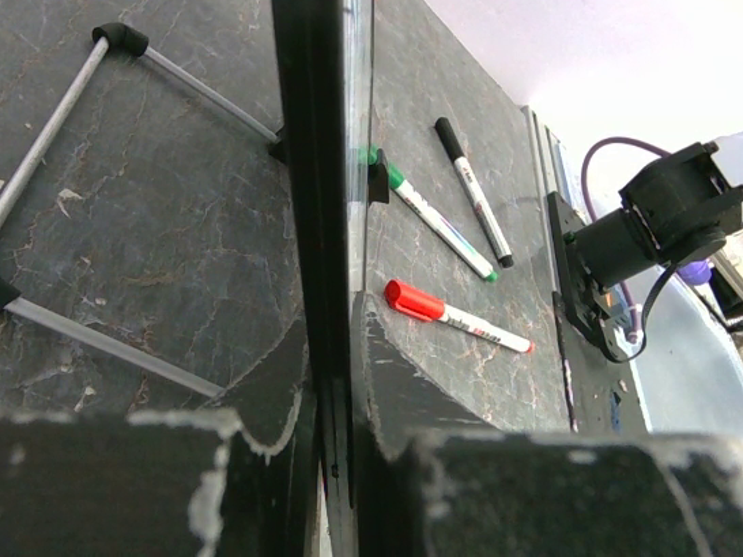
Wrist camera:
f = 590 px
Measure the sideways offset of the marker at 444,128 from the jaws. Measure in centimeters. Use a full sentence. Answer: The off-center distance of the marker at 444,128 from the gripper centerline is 9 cm right.
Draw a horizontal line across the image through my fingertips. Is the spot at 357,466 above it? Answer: No.
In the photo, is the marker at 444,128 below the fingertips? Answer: No.
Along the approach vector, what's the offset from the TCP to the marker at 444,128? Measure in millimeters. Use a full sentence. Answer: The remaining forward travel before the fingers are even with the marker at 444,128 is 309 mm.
